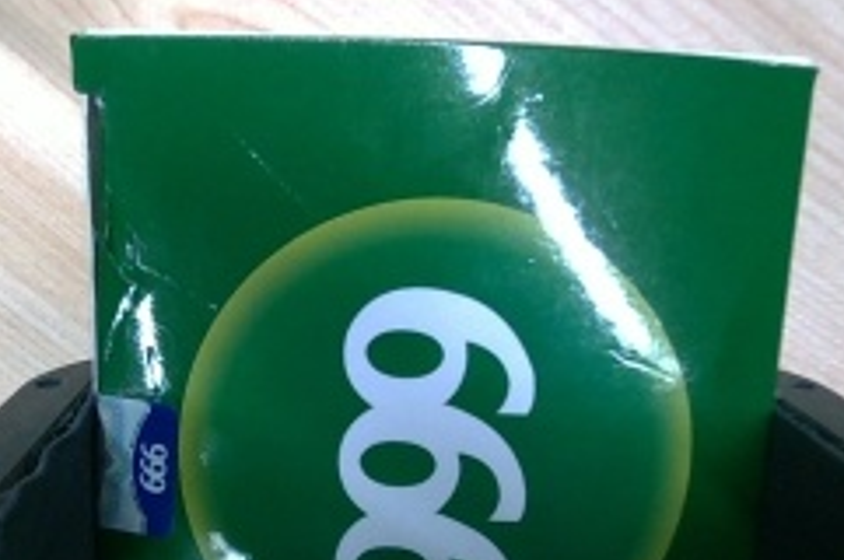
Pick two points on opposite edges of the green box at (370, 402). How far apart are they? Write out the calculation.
Real span ≈ 6.7 cm
Opposite edges: (148, 402), (772, 402)
Apparent span = 772 - 148 = 624 px
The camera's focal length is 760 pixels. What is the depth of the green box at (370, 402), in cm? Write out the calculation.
Depth = focal length * real span / apparent span = 760 * 6.7 / 624 = 8.2 cm
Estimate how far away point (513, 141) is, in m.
0.076
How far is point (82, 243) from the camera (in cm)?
17.8
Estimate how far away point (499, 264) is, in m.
0.078
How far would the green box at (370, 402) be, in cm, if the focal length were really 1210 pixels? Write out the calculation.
Depth = focal length * real span / apparent span = 1210 * 6.7 / 624 = 13.0 cm
